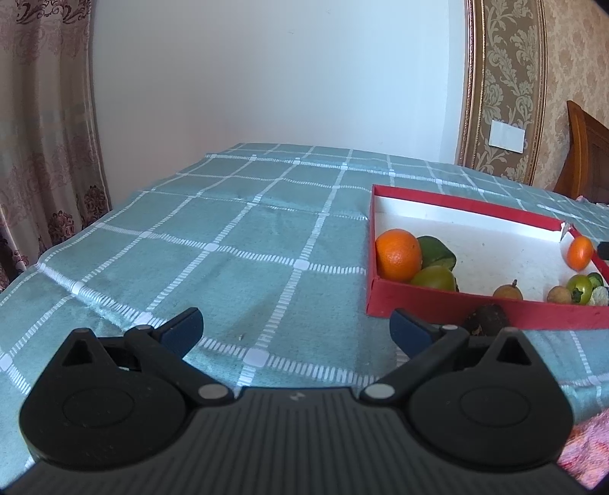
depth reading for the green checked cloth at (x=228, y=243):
10.8 in
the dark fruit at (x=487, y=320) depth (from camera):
5.8 in
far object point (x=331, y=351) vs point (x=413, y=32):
point (x=413, y=32)
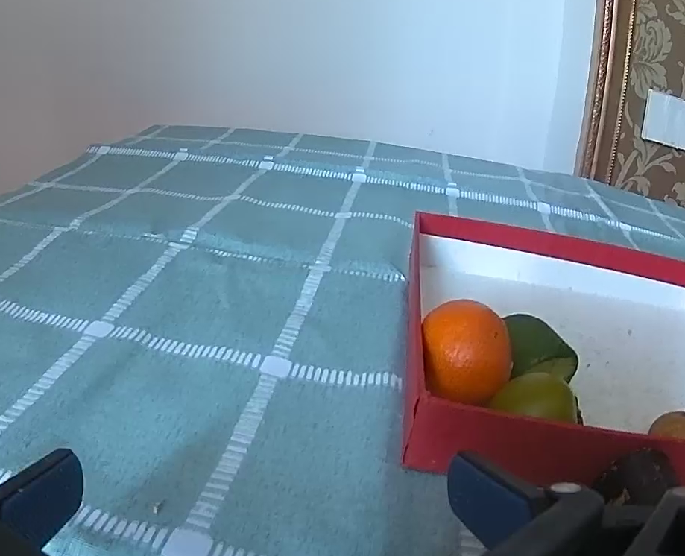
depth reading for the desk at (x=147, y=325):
10.3 in
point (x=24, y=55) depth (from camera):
28.9 in
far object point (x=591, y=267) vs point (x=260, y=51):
point (x=260, y=51)
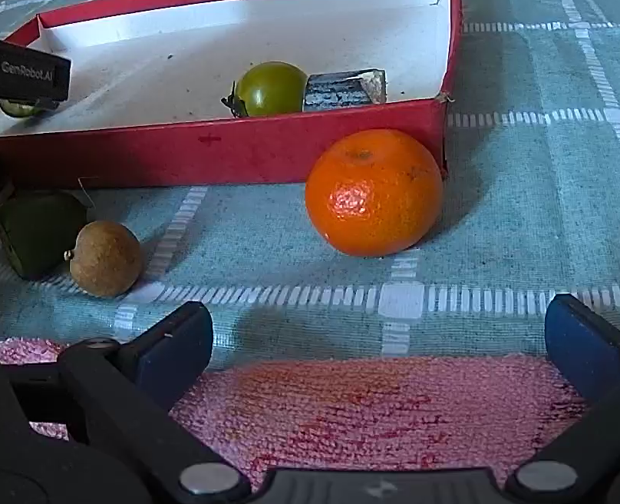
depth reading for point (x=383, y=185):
6.8 in
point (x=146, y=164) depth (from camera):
9.2 in
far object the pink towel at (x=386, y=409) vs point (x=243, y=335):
point (x=243, y=335)
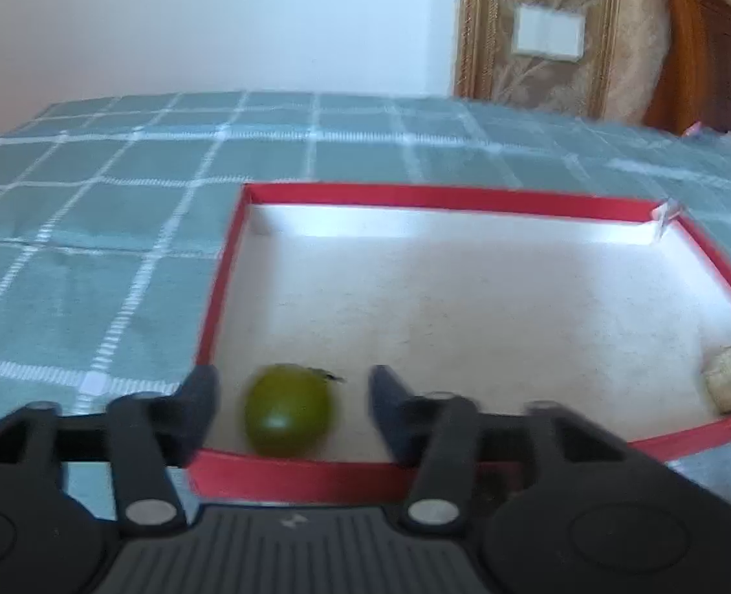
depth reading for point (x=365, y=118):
19.9 in
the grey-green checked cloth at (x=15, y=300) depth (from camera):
8.7 in
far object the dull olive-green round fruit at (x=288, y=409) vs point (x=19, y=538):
the dull olive-green round fruit at (x=288, y=409)
